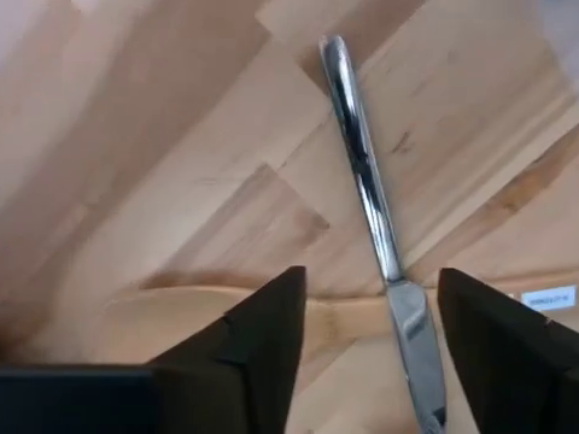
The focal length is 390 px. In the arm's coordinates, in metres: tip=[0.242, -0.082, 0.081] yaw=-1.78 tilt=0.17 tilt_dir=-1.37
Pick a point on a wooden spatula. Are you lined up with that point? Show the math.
Wooden spatula: pixel (344, 316)
Going straight down, the gripper lands at: (327, 209)
Offset right in the image ≈ 0.008 m
Offset up in the image ≈ -0.059 m
Image right, in the arm's axes = (cos(yaw), sin(yaw)) = (cos(-1.78), sin(-1.78)) = (-0.208, -0.978)
Image up, in the arm's axes = (-sin(yaw), cos(yaw)) = (0.978, -0.208)
Move = offset right × image right + offset up × image up = 0.008 × (-0.208, -0.978) + (-0.059) × (0.978, -0.208) = (-0.059, 0.004) m
Goal = tip + move = (0.242, -0.082) + (-0.059, 0.004) = (0.183, -0.078) m
Length of the move = √((-0.059)² + 0.004²) = 0.059 m
Lined up (within 0.02 m)? 0.059 ≥ 0.02, so no
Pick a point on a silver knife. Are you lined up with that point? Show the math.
Silver knife: pixel (370, 223)
Going straight down, the gripper lands at: (327, 209)
Offset right in the image ≈ 0.022 m
Offset up in the image ≈ -0.007 m
Image right, in the arm's axes = (cos(yaw), sin(yaw)) = (cos(-1.78), sin(-1.78)) = (-0.208, -0.978)
Image up, in the arm's axes = (-sin(yaw), cos(yaw)) = (0.978, -0.208)
Move = offset right × image right + offset up × image up = 0.022 × (-0.208, -0.978) + (-0.007) × (0.978, -0.208) = (-0.011, -0.020) m
Goal = tip + move = (0.242, -0.082) + (-0.011, -0.020) = (0.231, -0.102) m
Length of the move = √((-0.011)² + (-0.020)²) = 0.023 m
Lined up (within 0.02 m)? 0.023 ≥ 0.02, so no
